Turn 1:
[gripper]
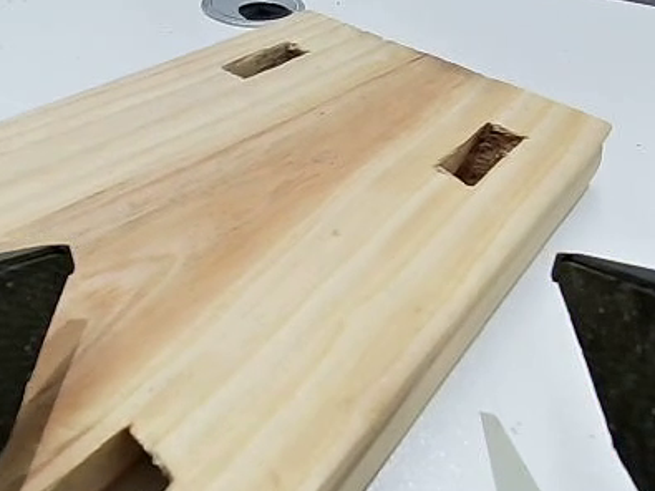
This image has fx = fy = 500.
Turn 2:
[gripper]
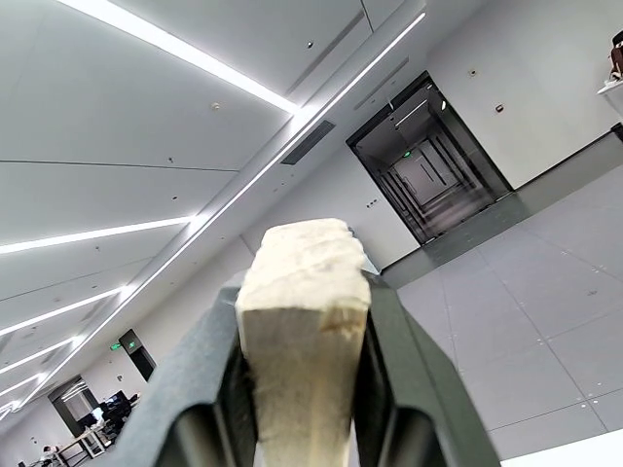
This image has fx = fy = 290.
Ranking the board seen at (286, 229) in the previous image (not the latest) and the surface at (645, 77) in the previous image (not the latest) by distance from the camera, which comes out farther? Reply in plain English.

The farther one is the surface at (645, 77) in the previous image (not the latest).

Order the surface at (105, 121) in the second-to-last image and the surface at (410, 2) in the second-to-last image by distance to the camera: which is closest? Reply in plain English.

The surface at (105, 121) in the second-to-last image, by the look of it.

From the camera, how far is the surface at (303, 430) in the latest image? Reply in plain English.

Close to 2.8 inches.

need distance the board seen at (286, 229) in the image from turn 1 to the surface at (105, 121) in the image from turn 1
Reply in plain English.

I get 3.0 inches.

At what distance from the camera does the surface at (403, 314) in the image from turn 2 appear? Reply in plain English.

It's roughly 2.6 inches from the lens.

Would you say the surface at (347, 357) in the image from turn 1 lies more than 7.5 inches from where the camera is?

No.

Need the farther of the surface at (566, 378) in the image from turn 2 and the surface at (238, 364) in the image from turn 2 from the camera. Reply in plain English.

I think the surface at (566, 378) in the image from turn 2.

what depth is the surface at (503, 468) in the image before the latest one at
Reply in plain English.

About 4.4 inches from the camera.

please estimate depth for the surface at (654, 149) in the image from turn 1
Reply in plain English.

It's 8.2 inches away.

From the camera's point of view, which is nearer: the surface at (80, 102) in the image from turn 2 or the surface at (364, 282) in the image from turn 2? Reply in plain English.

That's the surface at (364, 282) in the image from turn 2.

